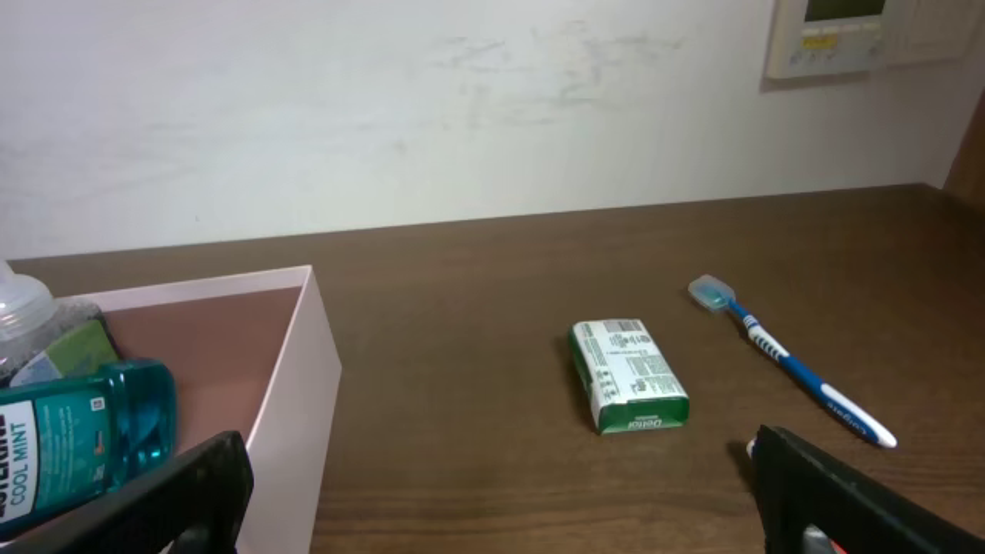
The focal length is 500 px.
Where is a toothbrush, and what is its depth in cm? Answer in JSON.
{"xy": [713, 293], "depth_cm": 42.1}
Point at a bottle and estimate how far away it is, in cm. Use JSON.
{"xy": [86, 425], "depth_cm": 26.6}
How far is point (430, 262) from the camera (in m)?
0.540
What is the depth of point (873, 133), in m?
0.602
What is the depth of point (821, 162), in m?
0.618
